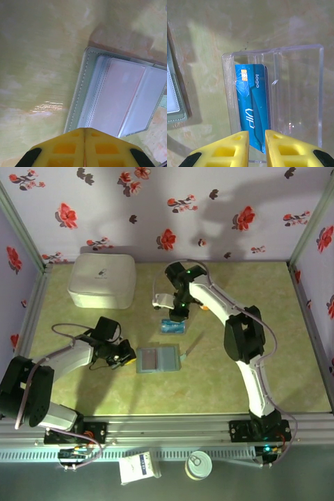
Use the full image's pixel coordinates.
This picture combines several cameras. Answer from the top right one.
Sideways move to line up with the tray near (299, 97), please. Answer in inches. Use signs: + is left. -2.1
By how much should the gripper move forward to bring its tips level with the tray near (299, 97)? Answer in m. 0.074
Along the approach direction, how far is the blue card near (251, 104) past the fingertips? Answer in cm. 3.9
